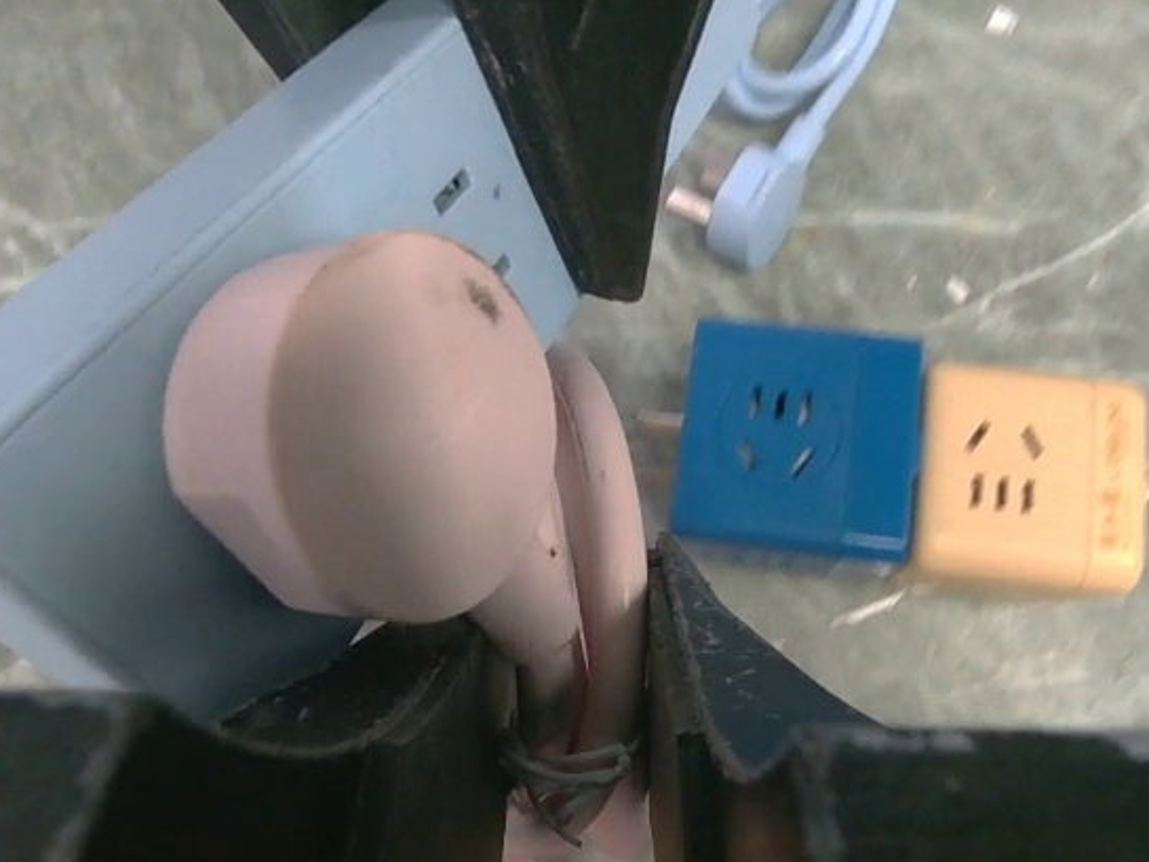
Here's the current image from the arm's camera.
After the wrist spins the camera 360 degrees about its viewing axis, where does the tan cube plug appear, right or left?
A) left
B) right
Answer:
B
If the tan cube plug is tapped gently on its right side as the camera sees it, so it shifts a bit, are the dark blue cube adapter and the tan cube plug closer together or further apart afterwards?
A) further apart
B) closer together
Answer:
B
Compared with panning left, does panning the camera right carry less or more chance of the dark blue cube adapter blocking the middle of the view?
A) more
B) less
Answer:
A
